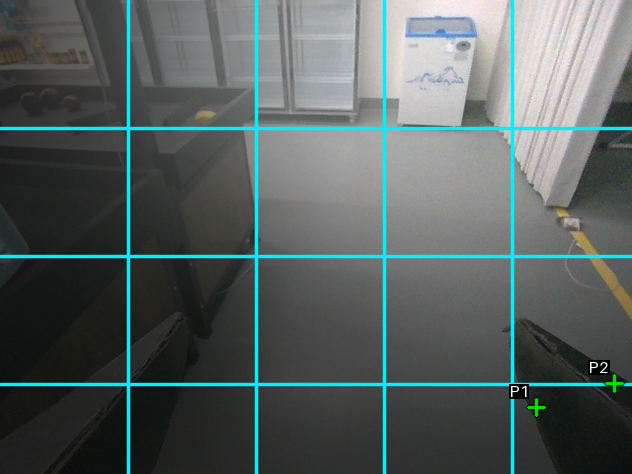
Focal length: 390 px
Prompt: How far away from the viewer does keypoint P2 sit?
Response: Roughly 0.074 metres.

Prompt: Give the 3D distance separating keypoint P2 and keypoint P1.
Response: They're about 0.019 metres apart.

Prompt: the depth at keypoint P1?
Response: About 0.089 metres from the camera.

